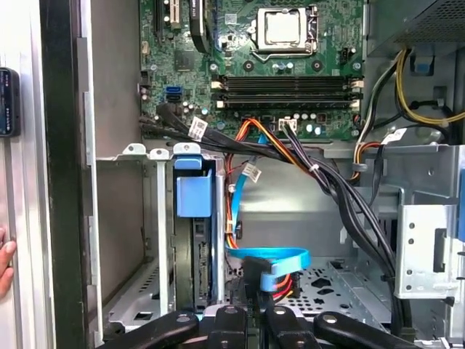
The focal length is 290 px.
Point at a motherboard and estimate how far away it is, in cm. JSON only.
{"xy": [277, 62], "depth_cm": 31.4}
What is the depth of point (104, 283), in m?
0.22
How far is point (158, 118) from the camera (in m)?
0.31
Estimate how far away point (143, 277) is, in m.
0.27
